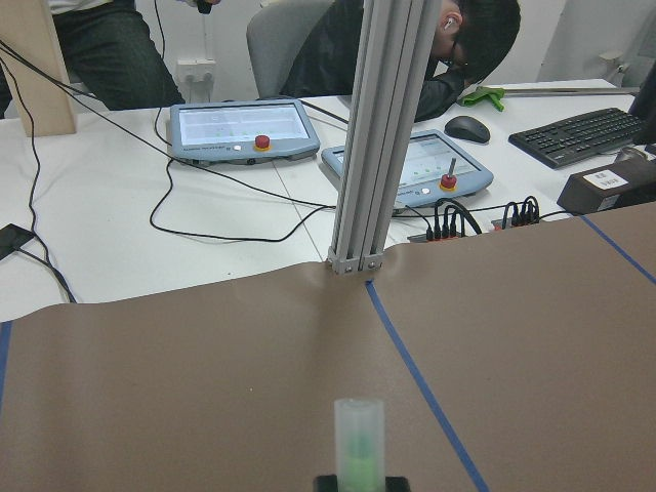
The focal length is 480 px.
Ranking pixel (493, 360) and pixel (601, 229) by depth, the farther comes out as pixel (601, 229).
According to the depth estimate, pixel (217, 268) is 74.5 cm from the camera.
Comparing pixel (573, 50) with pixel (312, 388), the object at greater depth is pixel (573, 50).
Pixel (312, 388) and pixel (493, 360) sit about 20.7 cm from each other.
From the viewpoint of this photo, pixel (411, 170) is 95.1 cm away.
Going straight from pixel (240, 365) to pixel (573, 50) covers 230.8 cm.
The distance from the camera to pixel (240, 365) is 49.4 cm.
